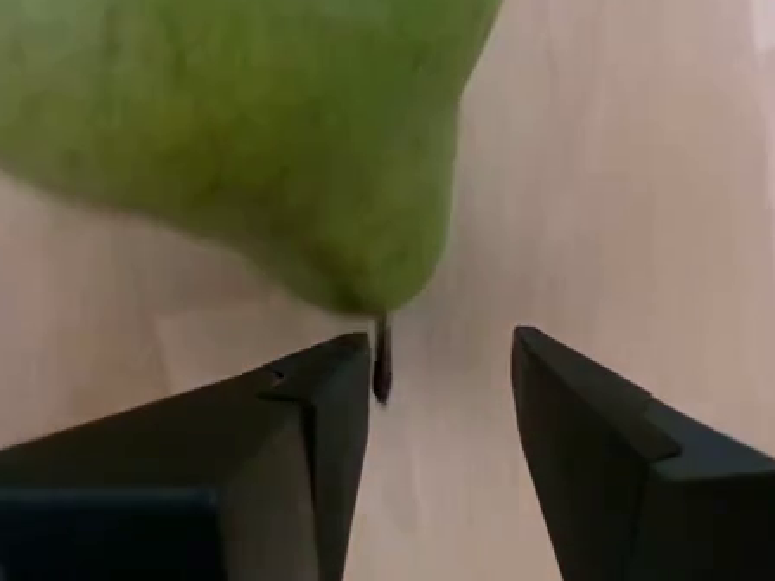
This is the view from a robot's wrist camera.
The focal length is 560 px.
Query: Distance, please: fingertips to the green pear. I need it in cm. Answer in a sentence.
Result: The gap between the jaw tips and the green pear is about 6.3 centimeters.
